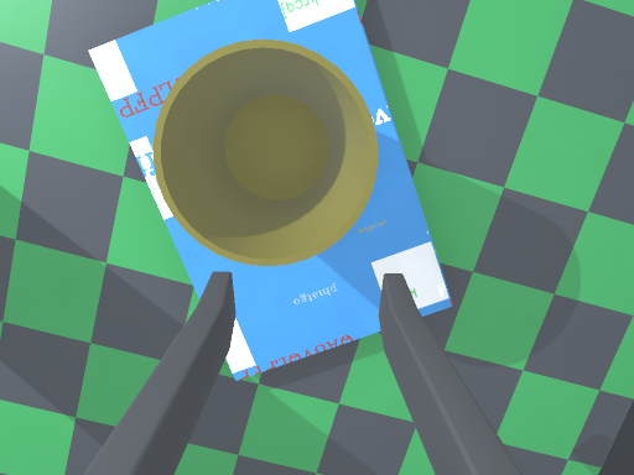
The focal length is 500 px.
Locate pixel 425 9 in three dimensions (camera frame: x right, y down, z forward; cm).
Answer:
(5.8, -12.2, 26.4)

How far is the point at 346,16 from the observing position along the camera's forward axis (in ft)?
0.822

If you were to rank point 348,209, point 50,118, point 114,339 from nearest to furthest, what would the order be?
point 348,209, point 50,118, point 114,339

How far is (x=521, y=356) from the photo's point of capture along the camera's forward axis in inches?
12.24

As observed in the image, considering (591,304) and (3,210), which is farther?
(591,304)

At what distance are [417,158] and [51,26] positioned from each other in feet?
0.688

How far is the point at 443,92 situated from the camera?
0.274 meters

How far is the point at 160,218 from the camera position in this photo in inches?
11.28

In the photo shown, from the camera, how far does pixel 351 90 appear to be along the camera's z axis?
0.186 metres

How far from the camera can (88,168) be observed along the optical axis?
27.9cm

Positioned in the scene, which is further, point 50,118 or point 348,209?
point 50,118

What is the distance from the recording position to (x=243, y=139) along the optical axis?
0.259 m

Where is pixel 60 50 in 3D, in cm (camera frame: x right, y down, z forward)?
(-13.7, -10.0, 26.5)

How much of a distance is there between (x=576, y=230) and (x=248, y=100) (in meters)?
0.204

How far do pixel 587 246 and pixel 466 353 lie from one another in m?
0.096

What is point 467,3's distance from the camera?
0.865ft

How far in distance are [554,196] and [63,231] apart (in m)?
0.285
